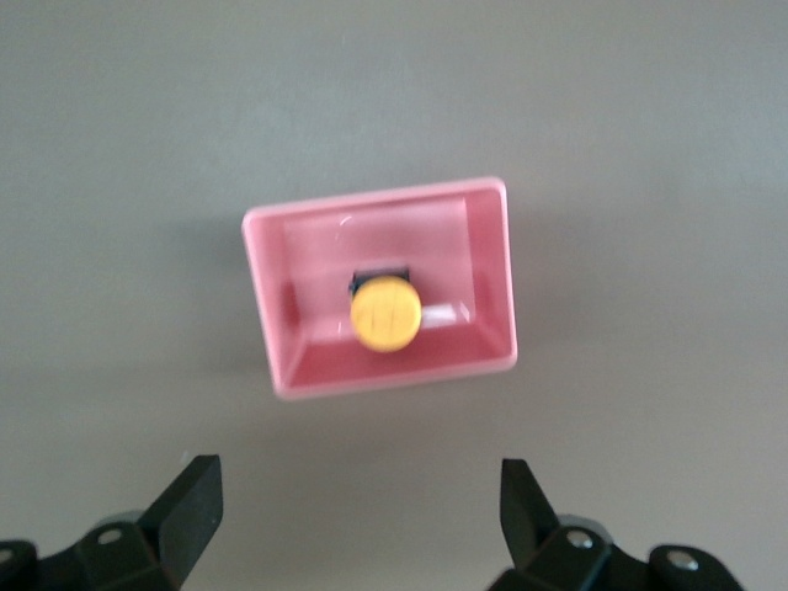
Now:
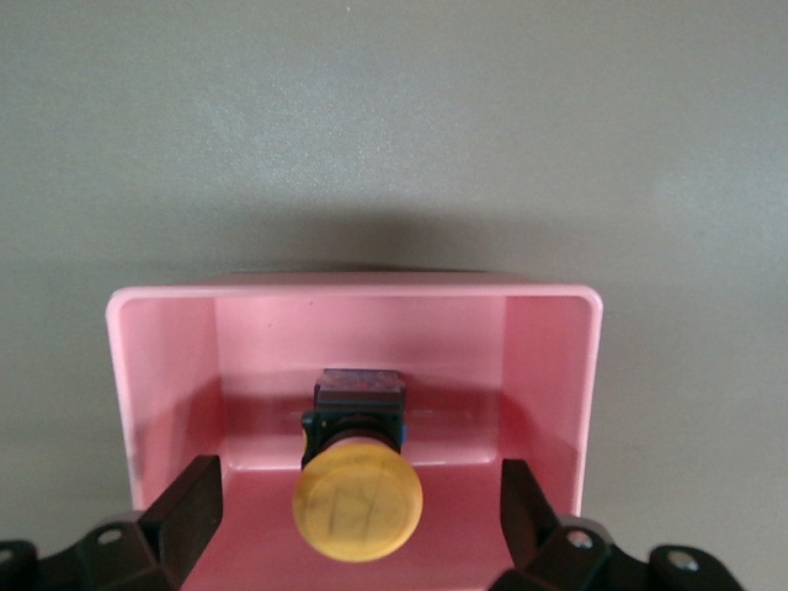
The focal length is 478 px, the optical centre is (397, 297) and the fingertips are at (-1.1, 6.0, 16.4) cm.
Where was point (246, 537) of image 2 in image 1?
[325, 367]
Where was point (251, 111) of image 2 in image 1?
[292, 111]
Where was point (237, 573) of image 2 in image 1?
[323, 380]
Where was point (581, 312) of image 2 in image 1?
[496, 196]
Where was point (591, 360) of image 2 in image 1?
[505, 226]
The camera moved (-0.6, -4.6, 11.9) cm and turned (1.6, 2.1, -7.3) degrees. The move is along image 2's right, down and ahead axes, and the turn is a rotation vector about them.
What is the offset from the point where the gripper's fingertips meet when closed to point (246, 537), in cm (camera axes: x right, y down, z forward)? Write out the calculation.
Match in image 1: (325, 367)
Lens distortion: small
Corrected for the turn = (325, 367) rotated by (-1.6, -2.1, 7.3) degrees = (297, 370)
Shift in y = 370 - 537 = -167 px
Pixels from centre = 370 - 297 = 73 px
Depth = (focal length * move down - pixels from centre * move ahead) / shift = (478 * (-4.6) - 73 * 11.9) / (-167) = (-2198.8 - 868.7) / (-167) = -3067.5 / (-167) = 18.4 cm
Right of the camera = (x - centre x) * depth / focal length = (246 - 397) * 18.4 / 478 = -5.8 cm
Down from the camera = (y - centre y) * depth / focal length = (537 - 297) * 18.4 / 478 = 9.2 cm
From the fingertips = (right, down, depth) - fingertips = (-5.8, 9.2, 18.4) - (-1.1, 6.0, 16.4) = (-4.7, 3.2, 2.0) cm
If I closed now, would that point be between the fingertips? no
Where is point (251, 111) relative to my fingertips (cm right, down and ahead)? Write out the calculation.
Match in image 1: (292, 111)
Lens distortion: small
Corrected for the turn = (292, 111) rotated by (-1.6, -2.1, 7.3) degrees = (298, 112)
Shift in x = 298 - 251 = 47 px
Pixels from centre = 298 - 397 = -99 px
Depth = (focal length * move right - pixels from centre * move ahead) / shift = (478 * (-0.6) - (-99) * 11.9) / 47 = (-286.8 - (-1178.1)) / 47 = 891.3 / 47 = 19.0 cm
Right of the camera = (x - centre x) * depth / focal length = (251 - 397) * 19.0 / 478 = -5.8 cm
Down from the camera = (y - centre y) * depth / focal length = (111 - 297) * 19.0 / 478 = -7.4 cm
From the fingertips = (right, down, depth) - fingertips = (-5.8, -7.4, 19.0) - (-1.1, 6.0, 16.4) = (-4.7, -13.4, 2.6) cm
If I closed now, would that point be between the fingertips? no
